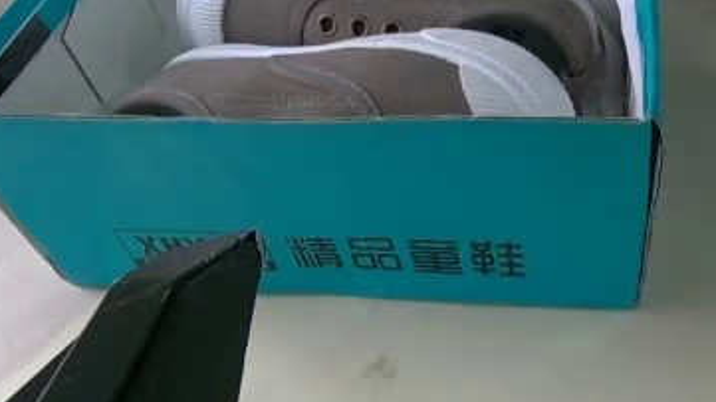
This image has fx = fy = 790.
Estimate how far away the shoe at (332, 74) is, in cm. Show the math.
Actual size ~ 12.6 cm
Opposite edges: (159, 76), (550, 72)
Apparent size = sqrt((550 - 159)**2 + (76 - 72)**2) = 391 px
Distance from the camera = focal length * actual size / apparent size = 790 * 12.6 / 391 = 25.5 cm
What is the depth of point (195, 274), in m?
0.082
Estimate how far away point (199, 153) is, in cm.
21.7
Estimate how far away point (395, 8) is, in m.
0.268
